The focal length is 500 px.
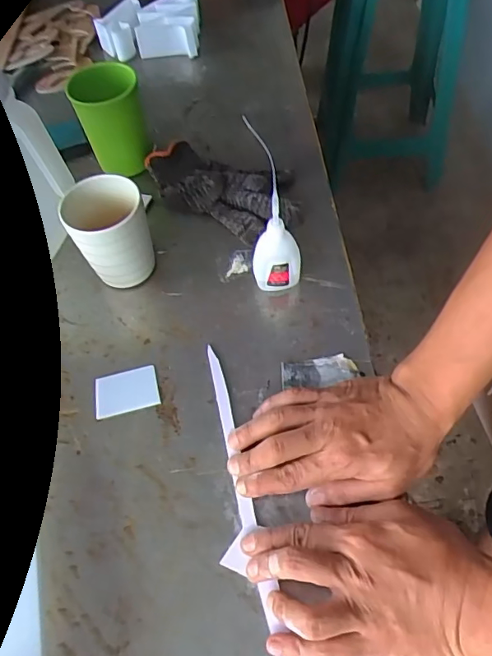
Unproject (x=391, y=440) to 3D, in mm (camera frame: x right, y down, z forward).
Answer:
(106, 82, 364)

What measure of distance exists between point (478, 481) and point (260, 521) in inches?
34.77

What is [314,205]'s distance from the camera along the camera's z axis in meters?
0.56

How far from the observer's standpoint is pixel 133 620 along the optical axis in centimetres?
35.1

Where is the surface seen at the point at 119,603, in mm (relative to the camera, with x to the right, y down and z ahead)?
(-90, 197, 357)

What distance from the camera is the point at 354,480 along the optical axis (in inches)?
14.44

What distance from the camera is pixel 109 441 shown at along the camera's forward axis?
42.5cm

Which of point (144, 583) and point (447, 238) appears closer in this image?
point (144, 583)

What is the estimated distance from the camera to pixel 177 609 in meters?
0.35

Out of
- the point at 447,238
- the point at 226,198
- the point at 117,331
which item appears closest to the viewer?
the point at 117,331

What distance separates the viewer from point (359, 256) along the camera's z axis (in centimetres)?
148.1

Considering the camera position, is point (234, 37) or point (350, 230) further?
point (350, 230)

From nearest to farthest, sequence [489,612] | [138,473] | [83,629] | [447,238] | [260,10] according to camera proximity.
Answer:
1. [489,612]
2. [83,629]
3. [138,473]
4. [260,10]
5. [447,238]

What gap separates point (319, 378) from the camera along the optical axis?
438 millimetres

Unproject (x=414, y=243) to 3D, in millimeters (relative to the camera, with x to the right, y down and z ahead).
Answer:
(496, -249, 1475)

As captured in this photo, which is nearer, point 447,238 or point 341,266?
point 341,266

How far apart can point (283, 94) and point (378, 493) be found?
551 millimetres

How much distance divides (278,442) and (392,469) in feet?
0.27

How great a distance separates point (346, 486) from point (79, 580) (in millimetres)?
208

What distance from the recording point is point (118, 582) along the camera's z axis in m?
0.36

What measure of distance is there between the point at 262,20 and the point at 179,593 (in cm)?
90.3

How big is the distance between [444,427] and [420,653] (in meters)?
0.15

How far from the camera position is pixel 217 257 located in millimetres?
527
